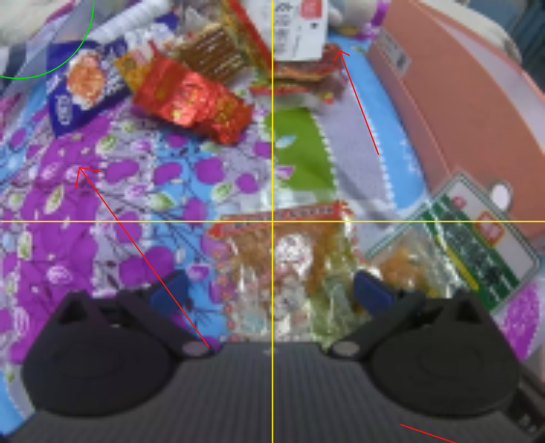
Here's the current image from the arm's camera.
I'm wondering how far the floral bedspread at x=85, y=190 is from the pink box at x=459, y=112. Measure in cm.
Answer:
30.4 centimetres
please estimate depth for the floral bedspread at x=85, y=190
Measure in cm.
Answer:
15.4 centimetres
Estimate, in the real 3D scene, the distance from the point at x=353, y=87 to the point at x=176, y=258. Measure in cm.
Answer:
24.8 centimetres
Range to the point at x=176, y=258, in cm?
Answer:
14.7 centimetres
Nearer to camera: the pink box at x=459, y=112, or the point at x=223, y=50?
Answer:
the pink box at x=459, y=112
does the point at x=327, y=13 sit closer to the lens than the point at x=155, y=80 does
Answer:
no
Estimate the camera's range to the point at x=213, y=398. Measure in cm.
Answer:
4.3 centimetres
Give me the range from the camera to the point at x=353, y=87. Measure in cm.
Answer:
25.1 centimetres
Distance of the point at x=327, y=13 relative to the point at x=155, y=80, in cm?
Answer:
20.7 centimetres
